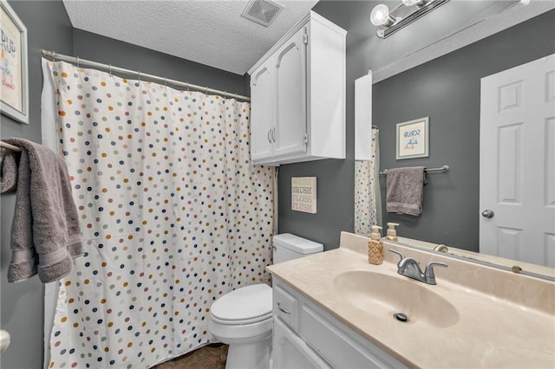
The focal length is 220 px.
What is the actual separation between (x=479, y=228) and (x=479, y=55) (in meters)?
0.65

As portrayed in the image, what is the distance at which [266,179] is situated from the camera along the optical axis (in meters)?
2.01

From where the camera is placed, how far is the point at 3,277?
2.54 feet

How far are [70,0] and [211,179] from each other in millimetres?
1428

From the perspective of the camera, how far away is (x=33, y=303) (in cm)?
102

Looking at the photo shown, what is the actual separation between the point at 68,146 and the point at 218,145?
2.99ft

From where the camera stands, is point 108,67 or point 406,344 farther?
point 108,67

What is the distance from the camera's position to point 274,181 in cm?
205

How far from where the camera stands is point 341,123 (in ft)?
4.32

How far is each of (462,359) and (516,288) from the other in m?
0.44

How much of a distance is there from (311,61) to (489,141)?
0.88 meters

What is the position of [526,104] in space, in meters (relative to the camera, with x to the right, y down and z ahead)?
(0.82, -0.26, 0.71)

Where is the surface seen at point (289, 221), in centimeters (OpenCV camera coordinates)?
(10, 32, 190)

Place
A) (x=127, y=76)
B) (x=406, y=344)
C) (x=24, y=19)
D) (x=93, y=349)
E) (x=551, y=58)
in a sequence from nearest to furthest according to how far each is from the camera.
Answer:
(x=406, y=344) → (x=551, y=58) → (x=24, y=19) → (x=93, y=349) → (x=127, y=76)

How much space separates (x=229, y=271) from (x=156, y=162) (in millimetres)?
1049

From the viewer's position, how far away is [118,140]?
142 cm

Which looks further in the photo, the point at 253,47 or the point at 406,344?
the point at 253,47

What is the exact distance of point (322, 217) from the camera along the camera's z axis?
154 cm

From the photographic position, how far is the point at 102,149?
1.37 metres

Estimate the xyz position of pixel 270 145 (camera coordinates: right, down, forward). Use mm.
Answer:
(-47, -279, 1562)

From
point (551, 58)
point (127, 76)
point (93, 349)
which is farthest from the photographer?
point (127, 76)

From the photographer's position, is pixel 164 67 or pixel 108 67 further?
pixel 164 67

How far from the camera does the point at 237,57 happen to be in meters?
2.03
